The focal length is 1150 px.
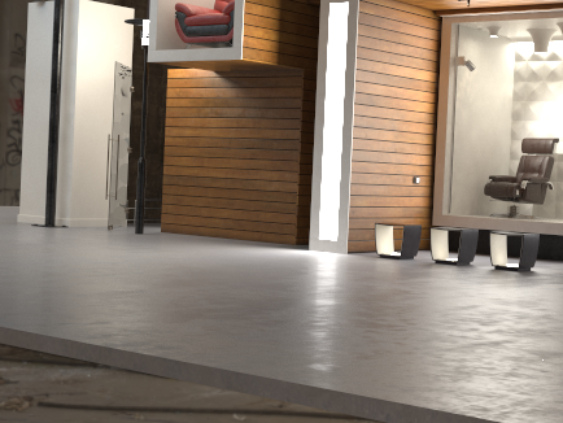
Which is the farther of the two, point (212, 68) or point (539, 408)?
point (212, 68)

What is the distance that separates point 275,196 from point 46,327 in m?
8.39

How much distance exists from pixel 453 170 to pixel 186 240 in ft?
11.6

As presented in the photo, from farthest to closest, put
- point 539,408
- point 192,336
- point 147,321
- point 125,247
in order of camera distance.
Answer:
point 125,247
point 147,321
point 192,336
point 539,408

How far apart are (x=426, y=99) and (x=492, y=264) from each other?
10.4 feet

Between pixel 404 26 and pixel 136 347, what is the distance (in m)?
8.91

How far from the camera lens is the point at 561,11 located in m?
13.5

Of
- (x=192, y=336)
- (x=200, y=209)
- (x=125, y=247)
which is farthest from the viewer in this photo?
(x=200, y=209)

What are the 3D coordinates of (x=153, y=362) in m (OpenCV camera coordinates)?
(-0.62, 0.74, 5.69)

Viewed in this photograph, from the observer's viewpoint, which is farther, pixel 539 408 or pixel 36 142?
pixel 36 142

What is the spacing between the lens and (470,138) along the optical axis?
591 inches

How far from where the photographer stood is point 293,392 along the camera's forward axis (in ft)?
16.7

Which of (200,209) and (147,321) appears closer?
(147,321)

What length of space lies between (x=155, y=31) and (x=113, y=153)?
2.12 metres

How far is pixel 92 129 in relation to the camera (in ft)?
54.4

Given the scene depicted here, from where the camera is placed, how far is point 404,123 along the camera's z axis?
14150 mm

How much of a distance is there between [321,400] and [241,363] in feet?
2.16

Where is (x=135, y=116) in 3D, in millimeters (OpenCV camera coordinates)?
(-2277, -1497, 18188)

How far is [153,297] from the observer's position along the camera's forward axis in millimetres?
8163

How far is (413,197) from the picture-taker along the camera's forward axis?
14.4 metres

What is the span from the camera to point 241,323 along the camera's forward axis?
6983 millimetres

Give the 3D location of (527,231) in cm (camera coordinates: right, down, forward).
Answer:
(299, 25, 1380)

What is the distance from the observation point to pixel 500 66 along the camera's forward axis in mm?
15498
